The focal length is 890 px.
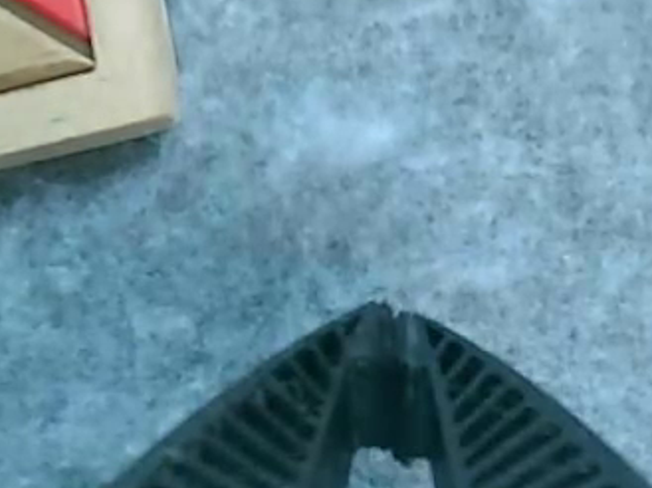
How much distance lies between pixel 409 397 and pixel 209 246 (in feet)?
0.144

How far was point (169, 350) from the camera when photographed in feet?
0.466

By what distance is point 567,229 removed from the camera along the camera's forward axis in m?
0.133

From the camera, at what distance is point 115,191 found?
5.71 inches

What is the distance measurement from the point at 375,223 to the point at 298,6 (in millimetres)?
37

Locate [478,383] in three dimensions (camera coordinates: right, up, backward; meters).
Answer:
(0.018, -0.017, -0.107)

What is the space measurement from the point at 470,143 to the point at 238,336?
4.6cm

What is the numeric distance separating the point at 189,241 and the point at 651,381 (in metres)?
0.073

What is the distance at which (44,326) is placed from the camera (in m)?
0.146

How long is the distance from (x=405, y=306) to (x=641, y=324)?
0.117 feet

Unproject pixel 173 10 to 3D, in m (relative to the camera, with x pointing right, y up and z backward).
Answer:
(-0.024, 0.037, -0.145)

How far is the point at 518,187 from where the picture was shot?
0.134 meters

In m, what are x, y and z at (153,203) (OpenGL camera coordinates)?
(-0.026, 0.007, -0.144)

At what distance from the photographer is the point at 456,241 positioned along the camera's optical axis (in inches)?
5.34

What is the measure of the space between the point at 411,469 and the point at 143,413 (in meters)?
0.041

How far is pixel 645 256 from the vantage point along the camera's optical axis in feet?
0.429

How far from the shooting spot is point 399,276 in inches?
5.38

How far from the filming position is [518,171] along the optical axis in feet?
0.442
